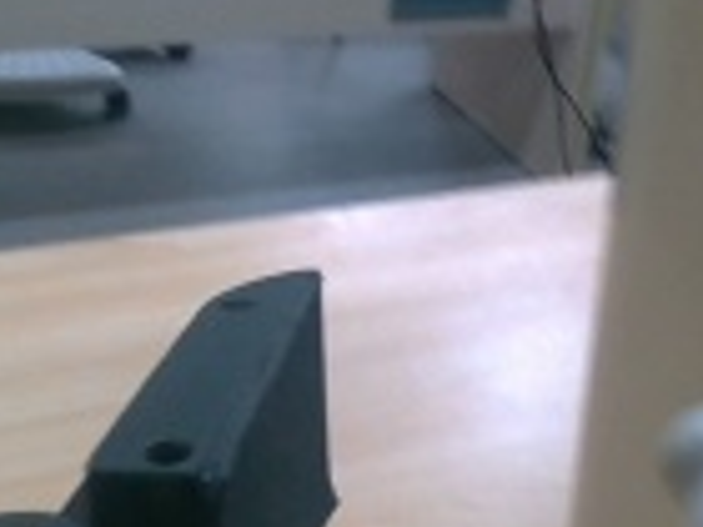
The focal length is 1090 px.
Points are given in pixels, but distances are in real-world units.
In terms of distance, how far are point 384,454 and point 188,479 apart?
0.370 meters

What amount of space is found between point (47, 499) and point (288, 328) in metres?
0.339

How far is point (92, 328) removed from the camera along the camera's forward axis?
502mm

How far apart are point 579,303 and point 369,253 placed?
11.3 centimetres

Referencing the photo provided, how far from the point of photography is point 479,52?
2191 mm

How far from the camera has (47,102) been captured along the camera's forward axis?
2080 mm

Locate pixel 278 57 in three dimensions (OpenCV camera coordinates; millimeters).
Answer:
(-155, -467, 2539)

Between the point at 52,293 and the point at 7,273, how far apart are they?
2.8 centimetres

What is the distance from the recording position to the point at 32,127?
2.108 metres

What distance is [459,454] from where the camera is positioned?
436 mm

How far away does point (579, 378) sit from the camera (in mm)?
483

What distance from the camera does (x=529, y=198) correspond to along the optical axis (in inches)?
25.31

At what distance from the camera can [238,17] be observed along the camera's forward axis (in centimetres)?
165.2

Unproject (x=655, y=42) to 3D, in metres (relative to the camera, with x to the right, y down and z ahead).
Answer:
(0.056, -0.041, 0.196)

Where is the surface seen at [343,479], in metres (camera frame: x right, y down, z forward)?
(-0.002, 0.083, 0.420)

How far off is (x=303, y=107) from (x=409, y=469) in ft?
6.225

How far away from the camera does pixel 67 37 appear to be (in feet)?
5.201

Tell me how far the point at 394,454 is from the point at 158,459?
0.368 metres
